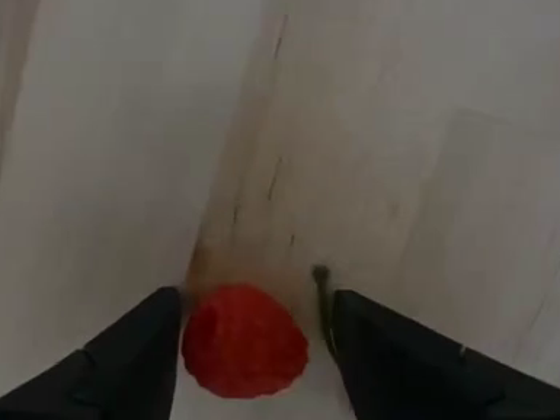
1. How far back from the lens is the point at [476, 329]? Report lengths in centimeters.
About 12.8 centimeters from the camera.
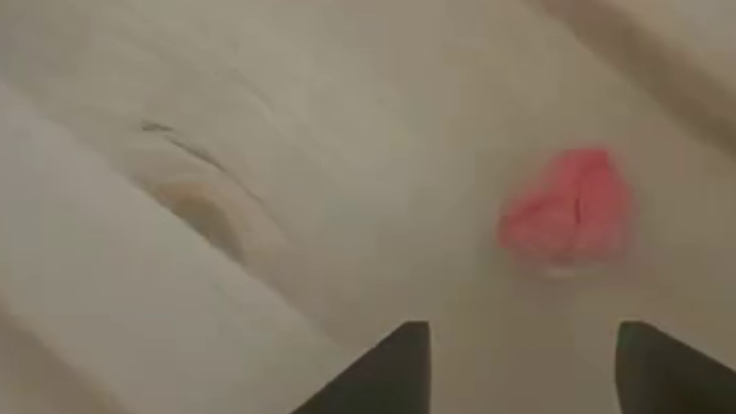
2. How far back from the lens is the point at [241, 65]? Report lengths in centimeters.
About 15.2 centimeters from the camera.
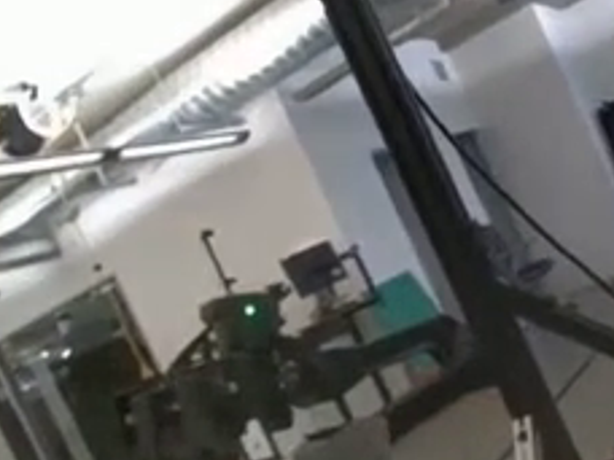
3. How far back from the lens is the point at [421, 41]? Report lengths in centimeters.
About 565.4 centimeters from the camera.
